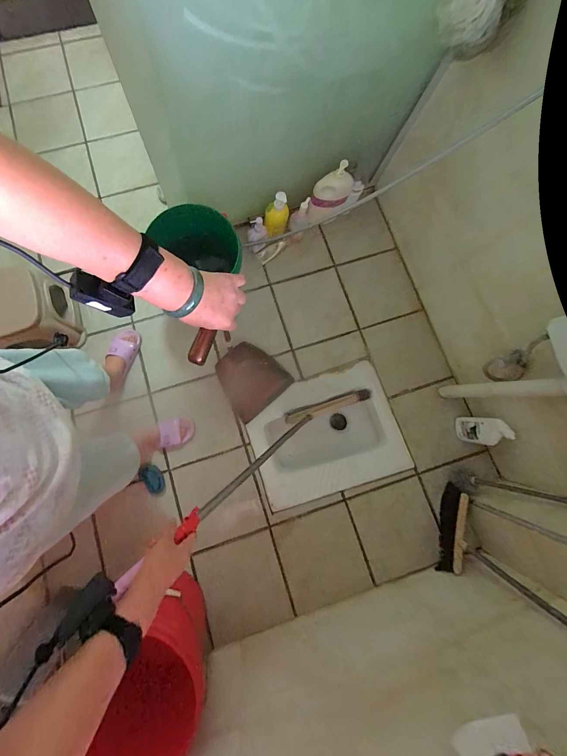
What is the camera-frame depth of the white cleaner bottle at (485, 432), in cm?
111.7
